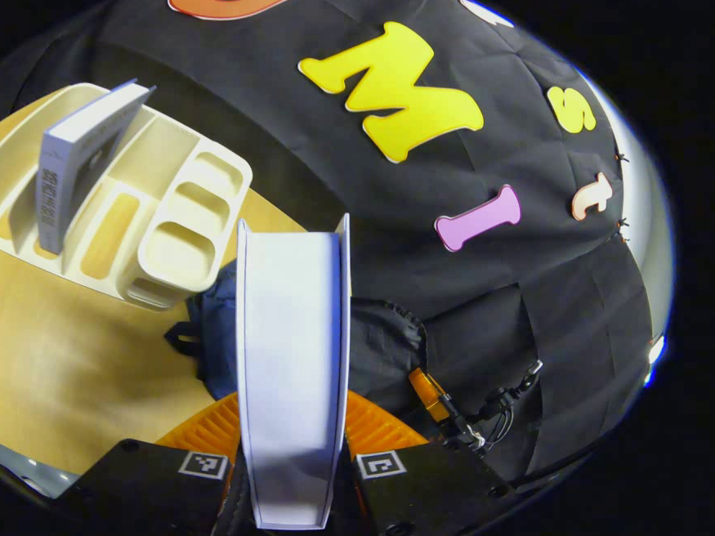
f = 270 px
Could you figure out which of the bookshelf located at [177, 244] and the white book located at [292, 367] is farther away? The bookshelf.
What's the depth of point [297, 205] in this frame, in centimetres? 67.5 cm.
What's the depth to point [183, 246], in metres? 0.248 m.
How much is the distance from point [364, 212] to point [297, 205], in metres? 0.185 m.
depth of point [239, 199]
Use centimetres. 32.7 cm.
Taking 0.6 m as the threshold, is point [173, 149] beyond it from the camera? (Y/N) N.
